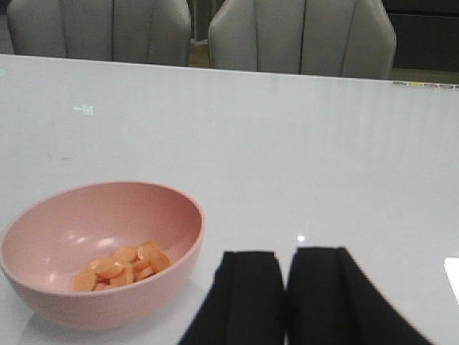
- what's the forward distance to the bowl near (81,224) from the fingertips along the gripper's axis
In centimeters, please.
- approx. 23.0 cm
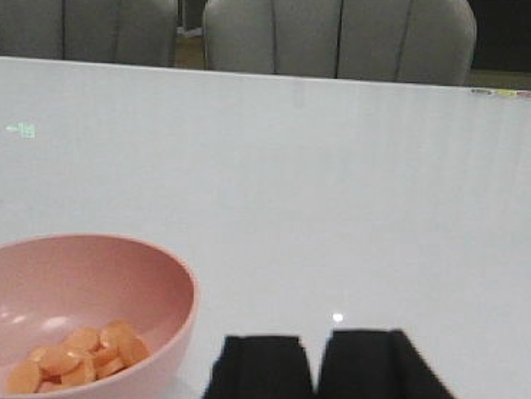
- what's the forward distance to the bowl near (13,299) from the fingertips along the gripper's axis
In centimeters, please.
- approx. 23.1 cm
